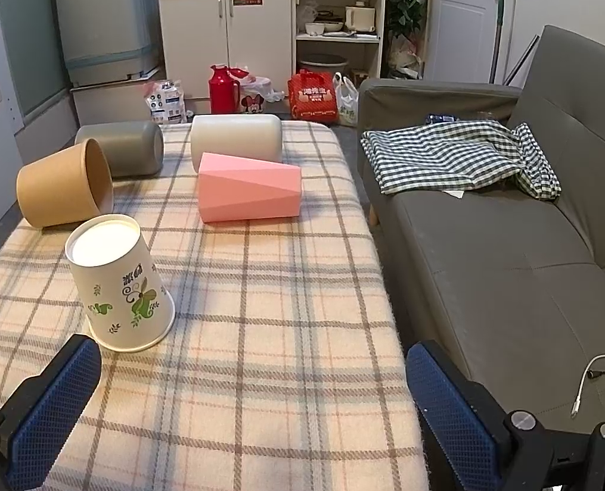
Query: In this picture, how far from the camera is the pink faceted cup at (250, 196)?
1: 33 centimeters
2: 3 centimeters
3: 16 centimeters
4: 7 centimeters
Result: 1
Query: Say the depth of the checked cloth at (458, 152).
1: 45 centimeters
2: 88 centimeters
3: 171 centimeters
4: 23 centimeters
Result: 2
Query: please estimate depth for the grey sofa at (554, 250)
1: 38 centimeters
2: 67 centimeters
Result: 2
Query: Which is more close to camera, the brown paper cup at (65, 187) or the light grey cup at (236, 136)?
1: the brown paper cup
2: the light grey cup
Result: 1
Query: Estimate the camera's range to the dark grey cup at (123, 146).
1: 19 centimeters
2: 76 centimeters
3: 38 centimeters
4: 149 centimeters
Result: 3
